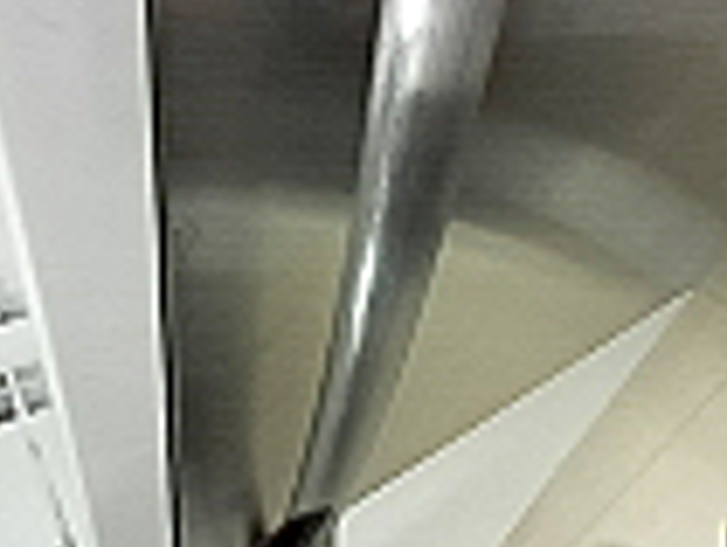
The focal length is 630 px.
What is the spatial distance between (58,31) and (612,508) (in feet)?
4.354

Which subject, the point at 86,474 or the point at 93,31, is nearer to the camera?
the point at 93,31

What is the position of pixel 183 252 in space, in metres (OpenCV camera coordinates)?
(-0.057, -0.007, 0.210)

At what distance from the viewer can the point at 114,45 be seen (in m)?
0.153

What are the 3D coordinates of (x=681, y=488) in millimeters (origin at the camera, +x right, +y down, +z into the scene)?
(564, 382, 1059)

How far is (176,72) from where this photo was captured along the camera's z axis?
167 mm

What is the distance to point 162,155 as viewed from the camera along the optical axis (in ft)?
0.595

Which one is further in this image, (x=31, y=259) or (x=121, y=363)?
(x=121, y=363)

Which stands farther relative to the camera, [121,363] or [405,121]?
[121,363]

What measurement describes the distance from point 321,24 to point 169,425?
175 millimetres

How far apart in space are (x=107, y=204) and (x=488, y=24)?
0.374ft

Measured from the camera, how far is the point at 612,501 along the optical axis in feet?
3.982

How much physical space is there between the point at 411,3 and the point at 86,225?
10.5 centimetres

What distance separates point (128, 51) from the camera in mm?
156

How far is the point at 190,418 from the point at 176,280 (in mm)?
84

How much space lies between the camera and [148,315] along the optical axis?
216 millimetres

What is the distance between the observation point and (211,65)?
0.559 feet

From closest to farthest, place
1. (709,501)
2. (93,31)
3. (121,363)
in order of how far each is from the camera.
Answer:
(93,31), (121,363), (709,501)

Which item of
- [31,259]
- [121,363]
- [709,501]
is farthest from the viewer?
[709,501]

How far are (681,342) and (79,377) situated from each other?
3.171 feet

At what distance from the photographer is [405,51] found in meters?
0.160

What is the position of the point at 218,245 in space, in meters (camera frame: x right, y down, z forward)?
(-0.048, -0.009, 0.216)

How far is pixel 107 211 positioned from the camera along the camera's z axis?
180 mm
